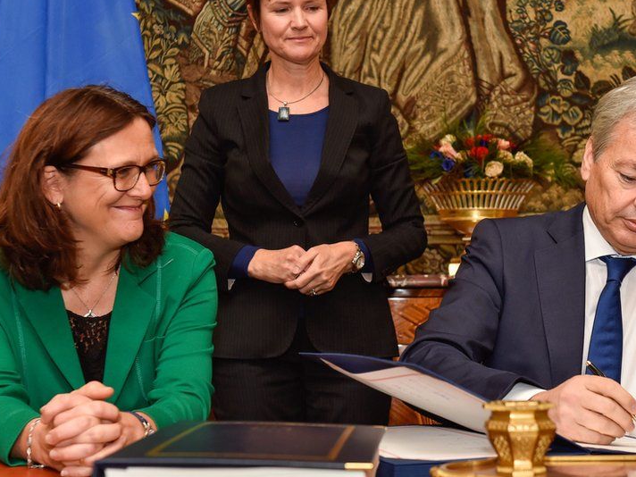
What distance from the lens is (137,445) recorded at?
109 cm

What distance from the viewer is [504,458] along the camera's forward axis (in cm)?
111

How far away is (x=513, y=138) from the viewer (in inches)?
195

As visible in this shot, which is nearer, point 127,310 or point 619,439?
point 619,439

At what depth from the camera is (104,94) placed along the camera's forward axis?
224 cm

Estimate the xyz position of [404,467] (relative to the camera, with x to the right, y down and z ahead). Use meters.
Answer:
(0.12, 0.32, 1.33)

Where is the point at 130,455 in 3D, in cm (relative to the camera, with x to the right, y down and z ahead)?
(-20, 23, 102)

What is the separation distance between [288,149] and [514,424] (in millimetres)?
1847

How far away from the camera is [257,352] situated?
270 centimetres

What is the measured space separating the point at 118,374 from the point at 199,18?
3321 millimetres

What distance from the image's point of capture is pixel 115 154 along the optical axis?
2.15m

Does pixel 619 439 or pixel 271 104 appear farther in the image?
pixel 271 104

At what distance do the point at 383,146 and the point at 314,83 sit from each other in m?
0.29

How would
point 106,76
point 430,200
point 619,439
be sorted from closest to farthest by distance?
point 619,439 < point 106,76 < point 430,200

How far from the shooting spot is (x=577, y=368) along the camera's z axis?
208 cm

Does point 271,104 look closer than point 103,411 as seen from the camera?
No

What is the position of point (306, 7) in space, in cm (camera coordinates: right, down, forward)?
(-3, -69, 285)

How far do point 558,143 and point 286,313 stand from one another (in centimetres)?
266

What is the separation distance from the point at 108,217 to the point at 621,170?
117 centimetres

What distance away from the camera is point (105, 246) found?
7.42ft

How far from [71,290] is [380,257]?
36.1 inches

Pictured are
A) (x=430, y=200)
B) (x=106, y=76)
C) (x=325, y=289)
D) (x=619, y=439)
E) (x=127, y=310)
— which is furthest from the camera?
(x=430, y=200)

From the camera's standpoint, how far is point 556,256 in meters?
2.22
